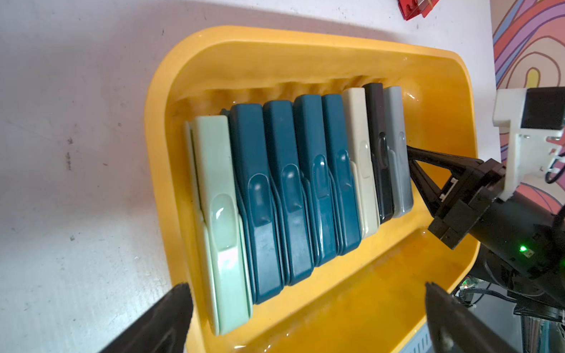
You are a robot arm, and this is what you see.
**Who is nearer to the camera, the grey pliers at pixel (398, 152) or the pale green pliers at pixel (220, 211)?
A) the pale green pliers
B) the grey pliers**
A

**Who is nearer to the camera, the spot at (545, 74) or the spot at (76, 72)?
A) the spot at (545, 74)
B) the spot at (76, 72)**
B

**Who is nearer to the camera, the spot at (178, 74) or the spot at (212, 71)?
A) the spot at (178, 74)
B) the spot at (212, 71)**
A

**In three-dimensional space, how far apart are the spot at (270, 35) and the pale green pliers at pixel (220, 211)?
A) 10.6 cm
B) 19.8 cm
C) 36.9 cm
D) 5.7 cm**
A

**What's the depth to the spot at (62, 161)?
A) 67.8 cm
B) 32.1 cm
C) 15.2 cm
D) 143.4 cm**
C

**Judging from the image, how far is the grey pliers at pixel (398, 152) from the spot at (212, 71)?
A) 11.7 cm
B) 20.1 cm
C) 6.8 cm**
B

